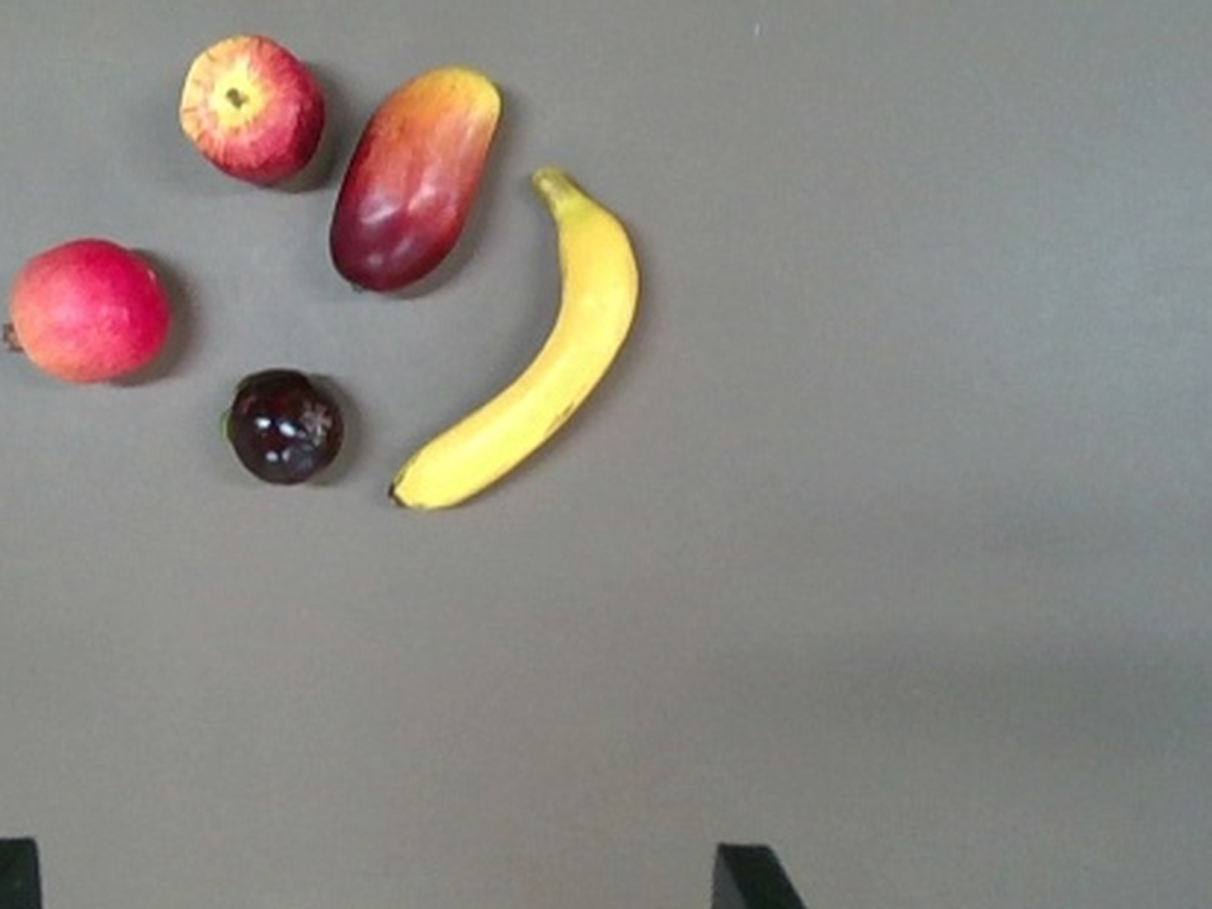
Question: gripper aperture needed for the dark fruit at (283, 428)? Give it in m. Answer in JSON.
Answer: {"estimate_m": 0.056}

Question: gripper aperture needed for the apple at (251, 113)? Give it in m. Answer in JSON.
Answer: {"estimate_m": 0.073}

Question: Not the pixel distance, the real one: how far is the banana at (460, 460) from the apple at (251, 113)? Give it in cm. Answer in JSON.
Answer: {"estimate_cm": 20.0}

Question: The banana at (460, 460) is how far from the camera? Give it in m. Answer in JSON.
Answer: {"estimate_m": 0.582}

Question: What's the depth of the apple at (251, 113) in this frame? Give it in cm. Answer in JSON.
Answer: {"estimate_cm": 55.8}

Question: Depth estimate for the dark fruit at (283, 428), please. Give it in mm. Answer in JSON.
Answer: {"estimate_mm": 579}

